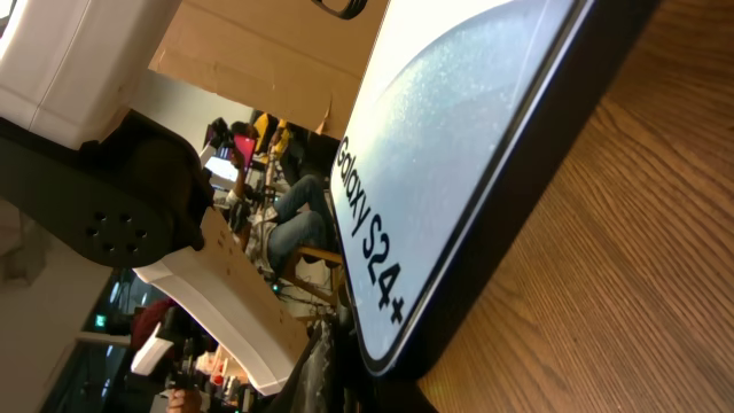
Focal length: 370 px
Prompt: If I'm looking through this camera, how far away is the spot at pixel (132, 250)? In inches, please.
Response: 9.5 in

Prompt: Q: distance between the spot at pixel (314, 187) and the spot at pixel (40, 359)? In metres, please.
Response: 3.536 m

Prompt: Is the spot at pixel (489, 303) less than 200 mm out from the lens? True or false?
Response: false

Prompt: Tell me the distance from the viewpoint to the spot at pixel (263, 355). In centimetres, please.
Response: 34.3 cm

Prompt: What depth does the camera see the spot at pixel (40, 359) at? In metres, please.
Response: 3.500 m

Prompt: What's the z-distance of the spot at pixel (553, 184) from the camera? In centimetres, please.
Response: 33.0 cm

